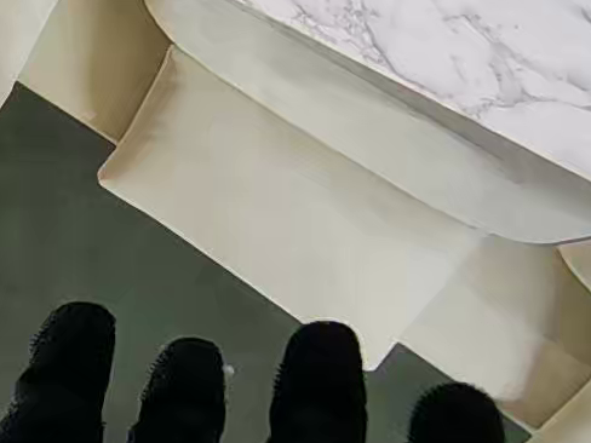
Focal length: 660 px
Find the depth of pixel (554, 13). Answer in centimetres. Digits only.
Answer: 28.6
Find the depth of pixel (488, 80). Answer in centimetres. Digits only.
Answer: 37.5
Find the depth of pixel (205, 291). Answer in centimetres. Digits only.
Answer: 61.4
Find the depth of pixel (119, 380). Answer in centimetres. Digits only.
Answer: 61.0
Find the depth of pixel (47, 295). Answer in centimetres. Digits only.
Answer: 61.1
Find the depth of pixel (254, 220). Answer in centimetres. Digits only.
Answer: 60.7
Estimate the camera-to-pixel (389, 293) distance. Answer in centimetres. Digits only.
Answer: 59.3
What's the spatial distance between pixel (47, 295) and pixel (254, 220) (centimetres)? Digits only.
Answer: 21.4
